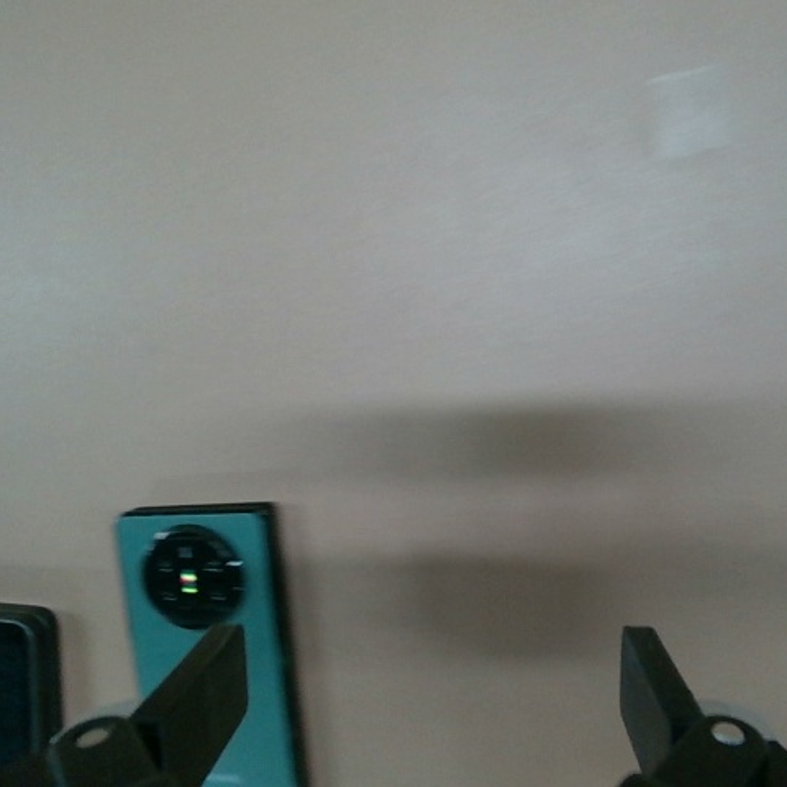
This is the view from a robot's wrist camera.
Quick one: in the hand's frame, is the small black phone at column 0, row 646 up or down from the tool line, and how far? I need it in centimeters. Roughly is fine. It's 6 cm down in the gripper's frame.
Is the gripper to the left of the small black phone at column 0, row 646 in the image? No.
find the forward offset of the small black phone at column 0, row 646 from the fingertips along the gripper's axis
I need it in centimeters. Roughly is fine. I'd say 12 cm.
